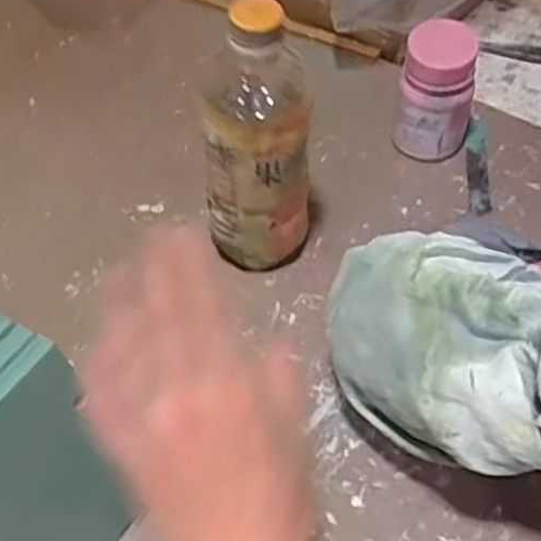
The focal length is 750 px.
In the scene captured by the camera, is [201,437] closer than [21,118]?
Yes

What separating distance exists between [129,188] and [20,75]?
18.8cm

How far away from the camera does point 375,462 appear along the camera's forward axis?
47.1 centimetres

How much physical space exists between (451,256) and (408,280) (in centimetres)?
2.9

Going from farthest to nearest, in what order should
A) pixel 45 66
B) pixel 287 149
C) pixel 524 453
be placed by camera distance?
pixel 45 66 → pixel 287 149 → pixel 524 453

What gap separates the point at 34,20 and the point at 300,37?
27.1 cm

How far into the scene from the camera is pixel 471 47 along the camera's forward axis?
1.845 feet

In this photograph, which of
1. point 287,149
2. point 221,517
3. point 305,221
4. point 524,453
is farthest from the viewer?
point 305,221

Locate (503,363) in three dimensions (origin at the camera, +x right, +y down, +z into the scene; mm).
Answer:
(113, 45, 370)

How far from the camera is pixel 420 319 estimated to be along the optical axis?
401 millimetres

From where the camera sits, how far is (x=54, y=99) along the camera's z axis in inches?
26.43

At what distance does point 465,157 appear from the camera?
61.5cm

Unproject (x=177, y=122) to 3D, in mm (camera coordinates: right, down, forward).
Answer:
(-81, -130, 652)

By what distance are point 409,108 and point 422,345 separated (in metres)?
0.25

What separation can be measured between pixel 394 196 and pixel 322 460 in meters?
0.22

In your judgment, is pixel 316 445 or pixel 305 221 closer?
pixel 316 445

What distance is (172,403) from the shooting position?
30.6 centimetres

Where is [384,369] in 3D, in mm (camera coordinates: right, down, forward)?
(61, 53, 404)

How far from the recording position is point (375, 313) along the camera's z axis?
1.342ft

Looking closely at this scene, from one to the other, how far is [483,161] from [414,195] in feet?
0.23

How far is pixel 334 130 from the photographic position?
614 millimetres

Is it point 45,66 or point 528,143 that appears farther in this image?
point 45,66

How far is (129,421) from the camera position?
1.020 ft
